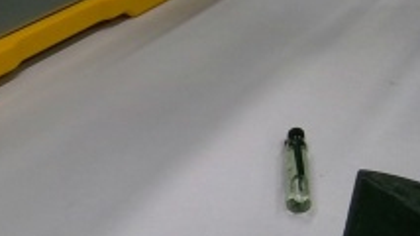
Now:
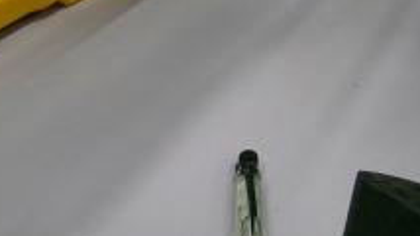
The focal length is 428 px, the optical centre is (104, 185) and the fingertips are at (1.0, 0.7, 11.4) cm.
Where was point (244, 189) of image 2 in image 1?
[292, 155]
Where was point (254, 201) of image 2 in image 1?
[301, 164]
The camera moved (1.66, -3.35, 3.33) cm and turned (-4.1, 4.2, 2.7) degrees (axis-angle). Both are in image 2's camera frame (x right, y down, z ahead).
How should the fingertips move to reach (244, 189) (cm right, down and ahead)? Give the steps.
Same point in image 1: (292, 155)
Lens distortion: small
Corrected for the turn = (292, 155) rotated by (4.1, -4.2, -2.7) degrees = (255, 117)
Disparity in y = 117 - 189 = -72 px
Pixels from centre = 117 - 185 = -68 px
Depth = (focal length · move down - pixels from centre · move ahead) / disparity = (428 · (-3.35) - (-68) · 3.33) / (-72) = (-1433.8 - (-226.44)) / (-72) = -1207.36 / (-72) = 16.8 cm
Right of the camera = (x - centre x) · depth / focal length = (244 - 104) · 16.8 / 428 = 5.5 cm
Down from the camera = (y - centre y) · depth / focal length = (189 - 185) · 16.8 / 428 = 0.2 cm
Offset = (right, down, depth) - fingertips = (5.5, 0.2, 16.8) - (1.0, 0.7, 11.4) = (4.5, -0.5, 5.4) cm
Between the fingers? no
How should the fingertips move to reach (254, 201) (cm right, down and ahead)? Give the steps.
Same point in image 1: (301, 164)
Lens distortion: small
Corrected for the turn = (301, 164) rotated by (4.1, -4.2, -2.7) degrees = (263, 126)
Disparity in y = 126 - 201 = -75 px
Pixels from centre = 126 - 185 = -59 px
Depth = (focal length · move down - pixels from centre · move ahead) / disparity = (428 · (-3.35) - (-59) · 3.33) / (-75) = (-1433.8 - (-196.47)) / (-75) = -1237.33 / (-75) = 16.5 cm
Right of the camera = (x - centre x) · depth / focal length = (254 - 104) · 16.5 / 428 = 5.8 cm
Down from the camera = (y - centre y) · depth / focal length = (201 - 185) · 16.5 / 428 = 0.6 cm
Offset = (right, down, depth) - fingertips = (5.8, 0.6, 16.5) - (1.0, 0.7, 11.4) = (4.8, -0.1, 5.1) cm
Between the fingers? no
